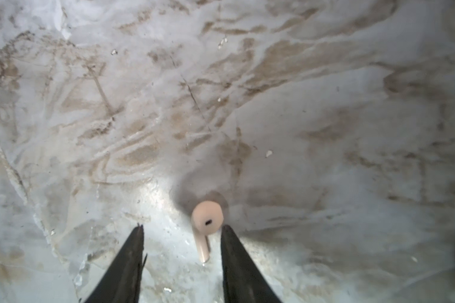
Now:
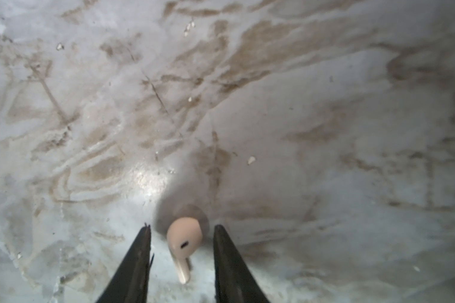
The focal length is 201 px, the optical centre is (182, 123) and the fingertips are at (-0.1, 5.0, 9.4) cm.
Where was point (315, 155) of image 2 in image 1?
[323, 151]
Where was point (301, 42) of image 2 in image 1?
[314, 58]
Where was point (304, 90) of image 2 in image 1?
[315, 97]
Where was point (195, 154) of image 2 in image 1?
[220, 146]
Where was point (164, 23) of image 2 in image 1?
[202, 38]
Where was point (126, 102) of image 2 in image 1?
[165, 99]
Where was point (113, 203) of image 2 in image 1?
[144, 186]
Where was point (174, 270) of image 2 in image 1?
[194, 251]
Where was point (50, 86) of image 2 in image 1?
[101, 83]
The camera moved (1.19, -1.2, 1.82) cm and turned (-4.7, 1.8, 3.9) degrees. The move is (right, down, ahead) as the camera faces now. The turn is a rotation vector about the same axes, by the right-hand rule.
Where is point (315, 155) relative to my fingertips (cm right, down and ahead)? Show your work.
In image 1: (323, 151)
Lens distortion: small
Corrected for the turn = (323, 151) rotated by (4.7, -1.8, -3.9) degrees = (314, 125)
Parallax in y = 125 - 155 = -30 px
Pixels from centre = 125 - 123 = 2 px
Depth = (focal length * move down - pixels from centre * move ahead) / parallax = (201 * (-1.2) - 2 * 1.82) / (-30) = (-241.2 - 3.64) / (-30) = -244.84 / (-30) = 8.2 cm
Right of the camera = (x - centre x) * depth / focal length = (315 - 182) * 8.2 / 201 = 5.4 cm
Down from the camera = (y - centre y) * depth / focal length = (155 - 123) * 8.2 / 201 = 1.3 cm
From the fingertips = (right, down, depth) - fingertips = (5.4, 1.3, 8.2) - (-0.1, 5.0, 9.4) = (5.5, -3.7, -1.2) cm
Between the fingers? no
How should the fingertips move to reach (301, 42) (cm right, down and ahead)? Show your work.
In image 1: (314, 58)
Lens distortion: small
Corrected for the turn = (314, 58) rotated by (4.7, -1.8, -3.9) degrees = (304, 32)
Parallax in y = 32 - 42 = -10 px
Pixels from centre = 32 - 123 = -91 px
Depth = (focal length * move down - pixels from centre * move ahead) / parallax = (201 * (-1.2) - (-91) * 1.82) / (-10) = (-241.2 - (-165.62)) / (-10) = -75.58 / (-10) = 7.6 cm
Right of the camera: about 4.6 cm
Down from the camera: about -2.8 cm
From the fingertips = (right, down, depth) - fingertips = (4.6, -2.8, 7.6) - (-0.1, 5.0, 9.4) = (4.7, -7.8, -1.8) cm
Between the fingers? no
